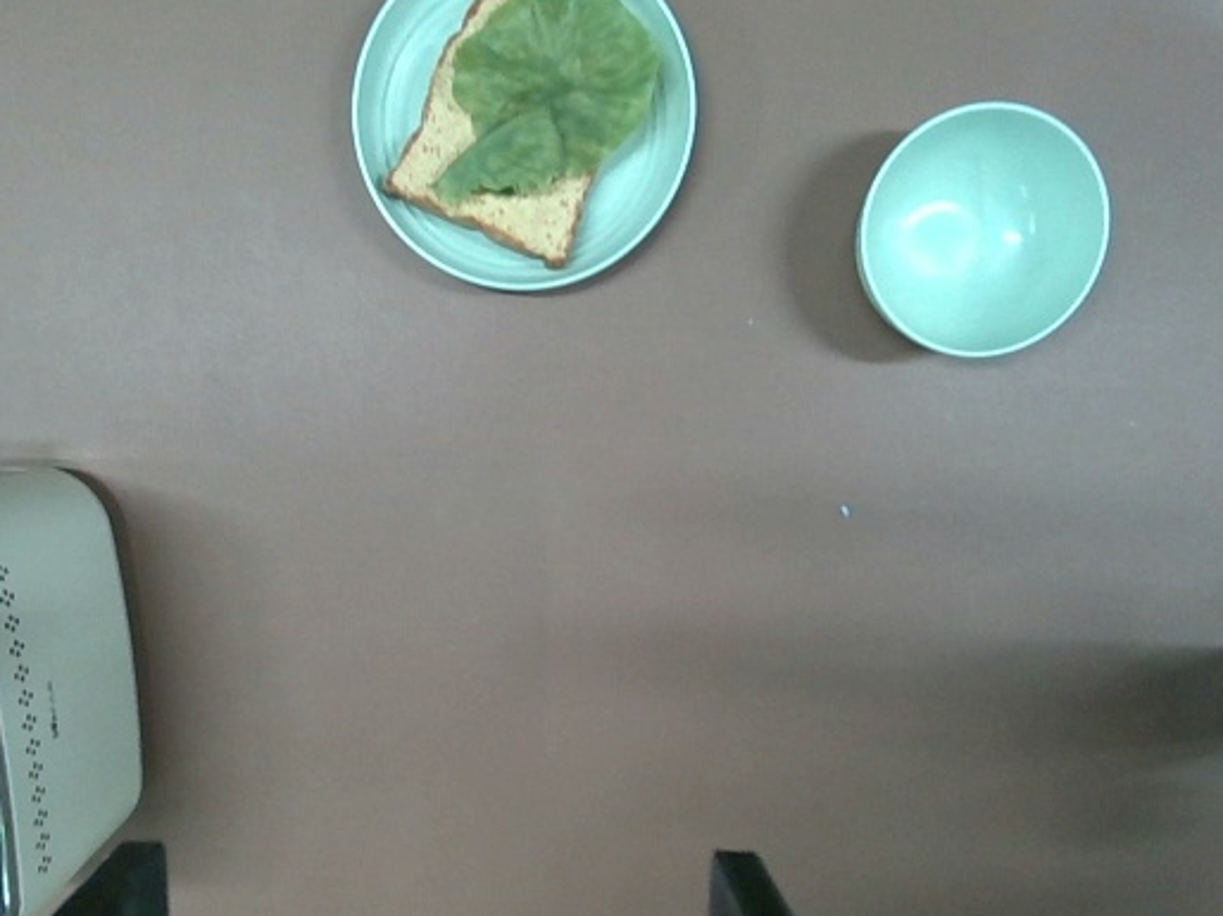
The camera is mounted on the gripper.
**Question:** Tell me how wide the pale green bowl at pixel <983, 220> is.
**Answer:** The pale green bowl at pixel <983, 220> is approximately 13.0 cm in width.

